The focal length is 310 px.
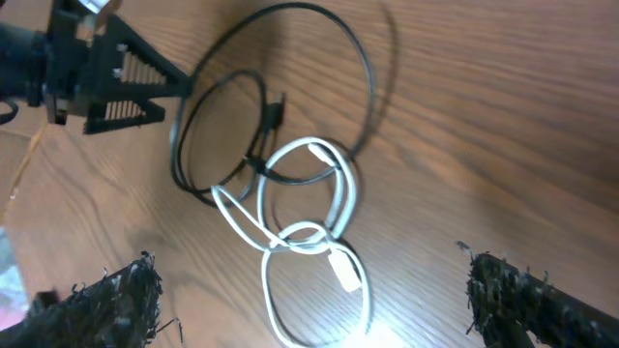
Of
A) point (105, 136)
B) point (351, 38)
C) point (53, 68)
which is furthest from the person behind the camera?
point (105, 136)

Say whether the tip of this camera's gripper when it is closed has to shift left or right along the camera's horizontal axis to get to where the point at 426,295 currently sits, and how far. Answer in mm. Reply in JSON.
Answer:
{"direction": "right", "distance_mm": 79}

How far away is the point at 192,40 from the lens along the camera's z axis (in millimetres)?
439

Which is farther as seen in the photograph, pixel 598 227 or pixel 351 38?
pixel 351 38

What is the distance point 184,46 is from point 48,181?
1.353 ft

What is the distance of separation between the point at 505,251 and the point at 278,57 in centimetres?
27.3

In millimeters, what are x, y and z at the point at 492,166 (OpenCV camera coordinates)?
(121, -4, 203)

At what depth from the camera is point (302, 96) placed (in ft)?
1.001

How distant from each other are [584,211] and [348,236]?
0.476 ft

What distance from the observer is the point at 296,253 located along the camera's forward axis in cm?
26.8

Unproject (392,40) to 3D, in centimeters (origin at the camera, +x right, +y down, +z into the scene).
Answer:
(7.3, -11.3, 26.6)

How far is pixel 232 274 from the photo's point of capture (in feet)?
0.985

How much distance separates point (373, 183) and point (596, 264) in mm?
135

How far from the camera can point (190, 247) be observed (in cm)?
34.2

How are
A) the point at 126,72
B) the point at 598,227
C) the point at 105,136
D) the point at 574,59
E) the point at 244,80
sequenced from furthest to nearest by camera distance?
the point at 105,136 → the point at 244,80 → the point at 126,72 → the point at 574,59 → the point at 598,227

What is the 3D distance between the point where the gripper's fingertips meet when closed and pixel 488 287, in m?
0.049

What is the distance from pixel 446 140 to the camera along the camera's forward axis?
0.223 metres

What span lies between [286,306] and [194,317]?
11.5 centimetres

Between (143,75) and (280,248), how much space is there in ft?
0.613

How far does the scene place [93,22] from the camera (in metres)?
0.268

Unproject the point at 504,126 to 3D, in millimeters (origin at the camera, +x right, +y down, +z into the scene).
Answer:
(130, -31, 205)

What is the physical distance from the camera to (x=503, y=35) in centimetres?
21.9

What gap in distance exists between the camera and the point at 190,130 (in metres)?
0.392

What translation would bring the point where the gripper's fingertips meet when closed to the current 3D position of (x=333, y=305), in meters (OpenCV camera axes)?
(0.020, 0.067, 0.144)

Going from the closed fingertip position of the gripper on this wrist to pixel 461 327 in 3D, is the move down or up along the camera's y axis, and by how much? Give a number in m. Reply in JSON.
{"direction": "down", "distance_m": 0.060}

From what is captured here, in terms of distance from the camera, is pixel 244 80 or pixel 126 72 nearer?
pixel 126 72

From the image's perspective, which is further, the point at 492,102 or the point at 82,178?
the point at 82,178
